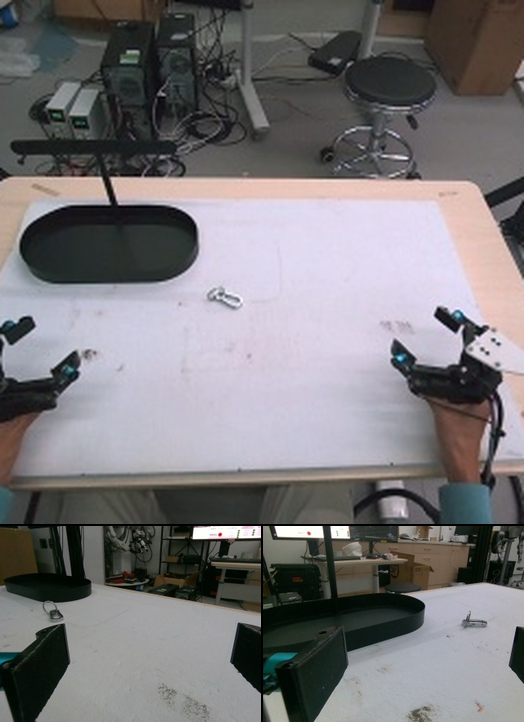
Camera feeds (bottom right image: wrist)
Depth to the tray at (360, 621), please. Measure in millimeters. Around 342 millimeters
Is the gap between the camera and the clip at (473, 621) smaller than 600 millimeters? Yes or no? Yes
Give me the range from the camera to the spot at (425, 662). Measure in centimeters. Around 22.1 centimeters
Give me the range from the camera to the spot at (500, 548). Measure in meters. Around 3.185 meters
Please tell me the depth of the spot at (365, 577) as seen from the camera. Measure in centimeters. Around 204.9 centimeters
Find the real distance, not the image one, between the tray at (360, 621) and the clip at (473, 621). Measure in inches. Around 8.5 inches
